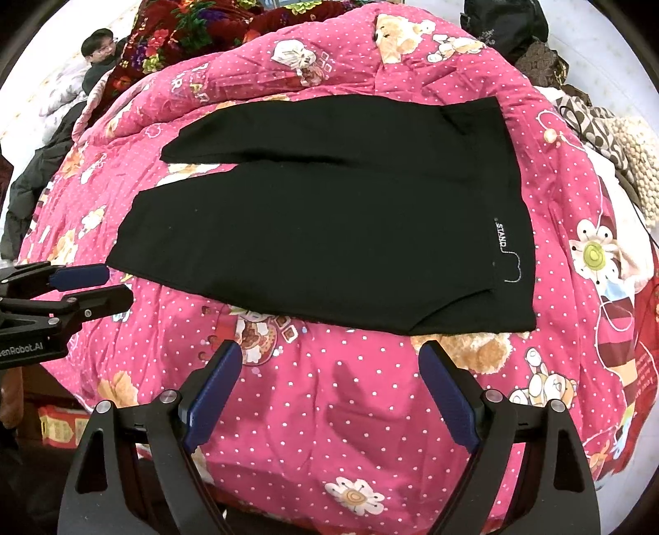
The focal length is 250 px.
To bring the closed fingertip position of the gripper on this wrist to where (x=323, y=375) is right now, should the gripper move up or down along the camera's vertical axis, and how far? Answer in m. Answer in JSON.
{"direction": "down", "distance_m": 0.053}

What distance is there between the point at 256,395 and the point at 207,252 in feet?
0.577

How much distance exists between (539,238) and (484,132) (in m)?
0.177

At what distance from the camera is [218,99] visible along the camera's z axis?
404 millimetres

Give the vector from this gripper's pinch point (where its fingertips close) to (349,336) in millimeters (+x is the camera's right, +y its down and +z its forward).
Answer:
(19, 18, 99)

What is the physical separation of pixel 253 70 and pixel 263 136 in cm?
19.2

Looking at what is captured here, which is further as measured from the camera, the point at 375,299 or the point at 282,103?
the point at 282,103

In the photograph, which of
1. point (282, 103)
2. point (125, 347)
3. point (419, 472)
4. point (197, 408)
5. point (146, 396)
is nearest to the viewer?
point (197, 408)

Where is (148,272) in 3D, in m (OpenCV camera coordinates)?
(-0.255, -0.006, 0.294)

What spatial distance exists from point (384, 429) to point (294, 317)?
0.448ft

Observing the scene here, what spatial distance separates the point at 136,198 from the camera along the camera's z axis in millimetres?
355

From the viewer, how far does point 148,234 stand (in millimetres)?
318

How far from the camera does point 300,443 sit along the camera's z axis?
0.201 metres

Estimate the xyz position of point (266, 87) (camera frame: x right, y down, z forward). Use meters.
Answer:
(-0.123, -0.379, 0.393)

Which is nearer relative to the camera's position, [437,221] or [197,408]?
[197,408]

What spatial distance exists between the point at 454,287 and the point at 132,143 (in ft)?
2.500

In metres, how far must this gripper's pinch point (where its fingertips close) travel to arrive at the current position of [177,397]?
0.080

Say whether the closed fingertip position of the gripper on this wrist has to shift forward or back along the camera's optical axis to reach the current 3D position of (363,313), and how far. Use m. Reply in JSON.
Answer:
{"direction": "forward", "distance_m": 0.103}

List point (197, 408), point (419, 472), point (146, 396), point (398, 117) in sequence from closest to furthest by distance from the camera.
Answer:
point (197, 408) < point (419, 472) < point (146, 396) < point (398, 117)

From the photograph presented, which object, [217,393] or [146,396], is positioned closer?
[217,393]

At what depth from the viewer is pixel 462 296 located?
225 mm

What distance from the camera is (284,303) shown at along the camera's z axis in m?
0.248

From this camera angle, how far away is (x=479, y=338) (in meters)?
0.213

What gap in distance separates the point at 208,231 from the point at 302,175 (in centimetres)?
14.1

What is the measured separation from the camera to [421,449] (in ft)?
0.578

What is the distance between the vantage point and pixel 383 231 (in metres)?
0.260

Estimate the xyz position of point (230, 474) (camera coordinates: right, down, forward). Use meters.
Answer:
(-0.106, 0.216, 0.198)
